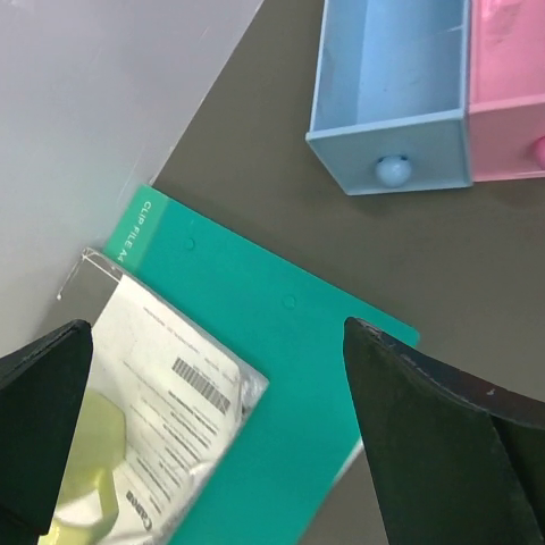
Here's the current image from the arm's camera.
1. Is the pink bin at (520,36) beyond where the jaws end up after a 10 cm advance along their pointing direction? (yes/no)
Yes
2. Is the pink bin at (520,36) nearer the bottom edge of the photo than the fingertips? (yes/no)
No
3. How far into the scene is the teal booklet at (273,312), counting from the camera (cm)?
28.5
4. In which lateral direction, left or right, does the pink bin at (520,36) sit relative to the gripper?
right
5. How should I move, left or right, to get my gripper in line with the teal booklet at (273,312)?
right
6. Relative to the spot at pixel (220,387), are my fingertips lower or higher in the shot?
Higher
